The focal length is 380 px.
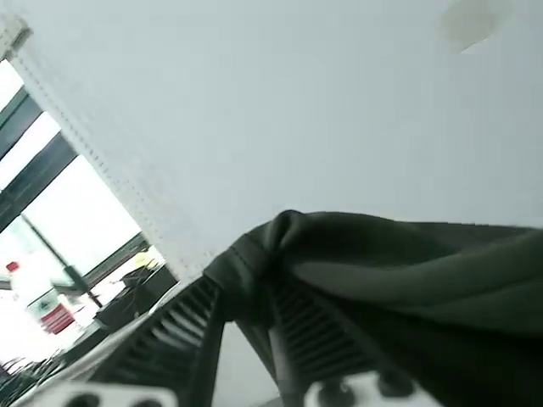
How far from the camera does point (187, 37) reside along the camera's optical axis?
2.008 ft

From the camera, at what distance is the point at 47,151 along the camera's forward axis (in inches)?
111.20

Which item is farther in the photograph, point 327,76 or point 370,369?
point 327,76

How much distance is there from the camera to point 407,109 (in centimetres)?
57.8

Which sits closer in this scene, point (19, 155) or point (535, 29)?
point (535, 29)

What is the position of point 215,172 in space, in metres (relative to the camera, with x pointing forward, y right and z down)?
(0.650, -0.093, -0.054)

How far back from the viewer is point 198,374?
0.277ft

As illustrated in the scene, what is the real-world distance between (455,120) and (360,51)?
0.573 feet

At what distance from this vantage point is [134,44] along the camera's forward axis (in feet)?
2.062

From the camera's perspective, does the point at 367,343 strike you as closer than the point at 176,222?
Yes

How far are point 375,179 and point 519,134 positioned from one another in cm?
21.0

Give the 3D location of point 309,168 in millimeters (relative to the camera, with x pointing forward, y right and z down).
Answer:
(624, 64, -59)

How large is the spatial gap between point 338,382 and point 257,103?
0.574m

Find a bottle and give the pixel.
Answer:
(39,296)

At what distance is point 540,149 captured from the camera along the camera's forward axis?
1.822ft

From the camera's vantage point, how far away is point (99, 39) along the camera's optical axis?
63.5 centimetres

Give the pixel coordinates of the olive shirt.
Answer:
(399,263)

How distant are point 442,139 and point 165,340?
578 millimetres

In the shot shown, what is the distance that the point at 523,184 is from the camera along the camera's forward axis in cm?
57.5
